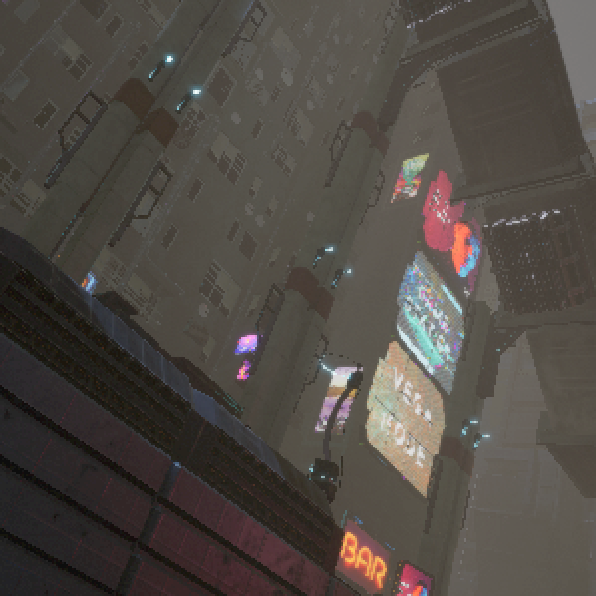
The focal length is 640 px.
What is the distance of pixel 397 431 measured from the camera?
3852cm

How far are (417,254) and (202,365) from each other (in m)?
19.4

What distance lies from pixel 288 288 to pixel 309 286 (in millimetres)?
897

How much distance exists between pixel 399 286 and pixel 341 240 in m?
15.1

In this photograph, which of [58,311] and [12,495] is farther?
[58,311]

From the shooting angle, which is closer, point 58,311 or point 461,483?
point 58,311

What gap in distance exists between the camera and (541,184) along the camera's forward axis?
32.0m

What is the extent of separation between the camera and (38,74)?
77.4ft

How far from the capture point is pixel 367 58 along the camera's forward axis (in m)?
40.2

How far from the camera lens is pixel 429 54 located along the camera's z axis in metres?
30.6

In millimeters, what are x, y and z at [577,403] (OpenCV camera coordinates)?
(13963, 5387, 35618)

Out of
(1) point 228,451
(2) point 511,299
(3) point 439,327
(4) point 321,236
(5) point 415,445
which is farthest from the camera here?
(3) point 439,327

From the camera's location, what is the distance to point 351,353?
38934 millimetres

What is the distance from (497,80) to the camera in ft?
98.5

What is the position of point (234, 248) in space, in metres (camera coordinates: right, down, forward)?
(-3.26, -2.46, 31.18)

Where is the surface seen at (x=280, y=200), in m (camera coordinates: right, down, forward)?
(-1.13, -5.25, 34.35)

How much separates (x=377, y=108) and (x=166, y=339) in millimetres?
14057

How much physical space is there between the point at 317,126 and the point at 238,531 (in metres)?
28.4

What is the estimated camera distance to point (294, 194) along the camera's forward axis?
34972 mm

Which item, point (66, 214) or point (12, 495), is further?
point (66, 214)

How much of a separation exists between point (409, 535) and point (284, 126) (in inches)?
958

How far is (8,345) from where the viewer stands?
33.7ft

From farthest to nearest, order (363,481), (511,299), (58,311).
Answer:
(363,481) → (511,299) → (58,311)
